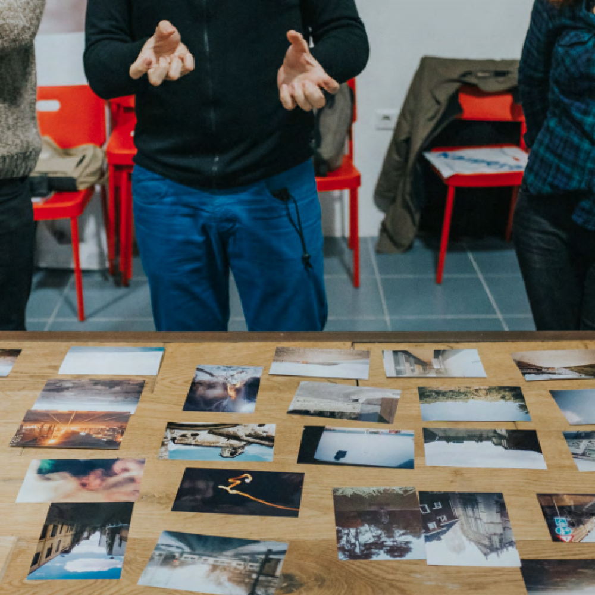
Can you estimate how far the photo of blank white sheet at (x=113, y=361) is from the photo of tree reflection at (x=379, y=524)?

0.48 m

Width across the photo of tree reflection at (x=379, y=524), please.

0.11 m

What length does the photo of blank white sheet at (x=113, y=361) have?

0.14 m

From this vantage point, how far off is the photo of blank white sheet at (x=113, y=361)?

1.59 m

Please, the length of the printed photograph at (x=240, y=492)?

0.15 m

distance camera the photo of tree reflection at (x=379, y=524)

1.32 m

